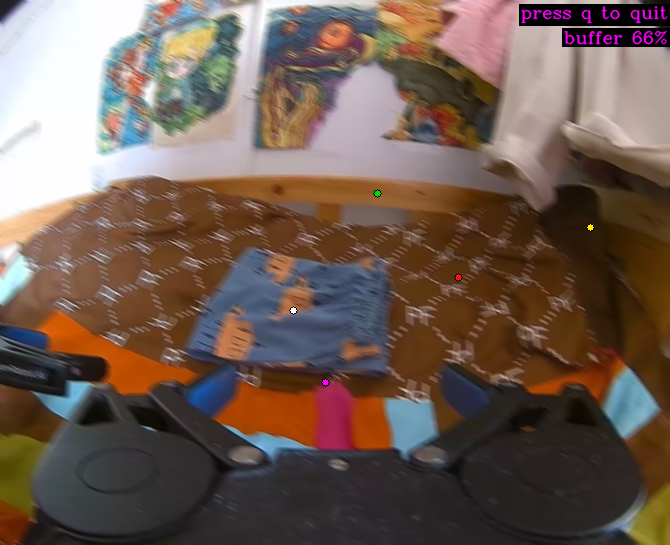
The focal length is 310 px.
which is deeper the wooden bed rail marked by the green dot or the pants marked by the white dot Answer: the wooden bed rail
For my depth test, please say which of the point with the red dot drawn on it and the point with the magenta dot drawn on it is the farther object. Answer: the point with the red dot drawn on it
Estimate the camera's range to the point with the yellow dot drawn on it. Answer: roughly 36.9 centimeters
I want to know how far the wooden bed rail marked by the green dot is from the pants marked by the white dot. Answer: roughly 33.9 centimeters
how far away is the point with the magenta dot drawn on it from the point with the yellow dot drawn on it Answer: roughly 45.7 centimeters
